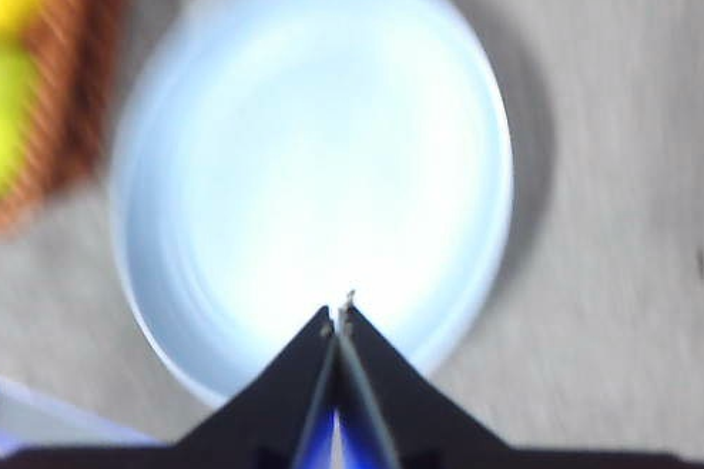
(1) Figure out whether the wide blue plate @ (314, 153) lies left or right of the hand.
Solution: left
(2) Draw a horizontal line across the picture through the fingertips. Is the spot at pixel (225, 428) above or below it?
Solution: below
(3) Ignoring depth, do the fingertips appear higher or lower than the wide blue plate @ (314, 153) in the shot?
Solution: lower
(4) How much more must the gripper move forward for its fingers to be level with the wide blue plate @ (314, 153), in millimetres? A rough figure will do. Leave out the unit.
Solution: 181
